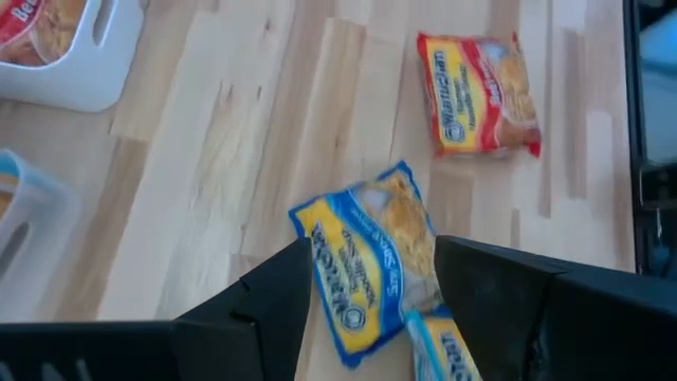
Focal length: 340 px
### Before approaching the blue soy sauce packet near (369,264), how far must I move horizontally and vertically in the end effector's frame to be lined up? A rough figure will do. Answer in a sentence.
The gripper should go 1 cm to the right and 10 cm down.

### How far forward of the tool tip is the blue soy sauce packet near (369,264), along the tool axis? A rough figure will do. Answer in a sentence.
Along where the gripper points, the separation between its tips and the blue soy sauce packet near (369,264) is 15 cm.

